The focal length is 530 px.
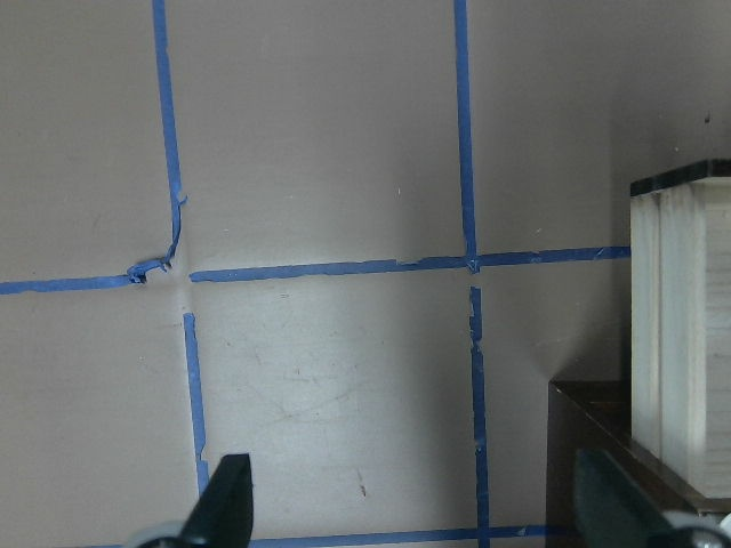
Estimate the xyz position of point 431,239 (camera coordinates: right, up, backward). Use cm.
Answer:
(5.2, 3.1, -43.8)

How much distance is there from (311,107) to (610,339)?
31.3 centimetres

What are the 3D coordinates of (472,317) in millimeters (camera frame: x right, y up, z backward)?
(87, -35, -443)

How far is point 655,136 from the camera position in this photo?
427mm

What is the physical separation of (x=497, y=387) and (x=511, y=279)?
93mm

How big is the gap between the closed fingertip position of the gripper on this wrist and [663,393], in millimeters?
222

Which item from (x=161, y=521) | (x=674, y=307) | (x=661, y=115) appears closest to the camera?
(x=674, y=307)

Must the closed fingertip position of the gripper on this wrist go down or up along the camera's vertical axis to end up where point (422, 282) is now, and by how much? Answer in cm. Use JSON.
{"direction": "up", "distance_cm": 5.2}

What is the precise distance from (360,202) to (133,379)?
245 millimetres

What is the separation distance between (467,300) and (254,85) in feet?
0.813

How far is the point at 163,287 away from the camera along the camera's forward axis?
444mm

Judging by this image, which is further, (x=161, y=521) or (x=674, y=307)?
(x=161, y=521)

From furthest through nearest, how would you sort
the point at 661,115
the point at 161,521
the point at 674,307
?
the point at 161,521
the point at 661,115
the point at 674,307

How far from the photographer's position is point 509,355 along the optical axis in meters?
0.446

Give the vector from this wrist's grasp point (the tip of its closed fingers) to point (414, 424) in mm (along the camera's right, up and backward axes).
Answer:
(26, -69, -292)

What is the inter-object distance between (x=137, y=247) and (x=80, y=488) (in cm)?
21.9

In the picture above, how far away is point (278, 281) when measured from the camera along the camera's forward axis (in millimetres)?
443

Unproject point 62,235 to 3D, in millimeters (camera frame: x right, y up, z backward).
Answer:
(-255, 34, -441)

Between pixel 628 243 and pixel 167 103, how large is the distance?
1.292 ft

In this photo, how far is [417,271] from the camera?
44.0cm

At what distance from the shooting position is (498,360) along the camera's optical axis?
446 mm

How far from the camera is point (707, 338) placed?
0.315m

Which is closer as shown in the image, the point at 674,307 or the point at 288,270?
the point at 674,307

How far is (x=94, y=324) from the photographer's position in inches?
17.63

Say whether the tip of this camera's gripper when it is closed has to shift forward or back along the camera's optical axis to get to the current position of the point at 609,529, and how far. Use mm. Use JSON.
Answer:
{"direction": "back", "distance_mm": 37}

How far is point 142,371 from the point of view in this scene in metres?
0.451

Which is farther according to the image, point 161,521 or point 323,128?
point 161,521
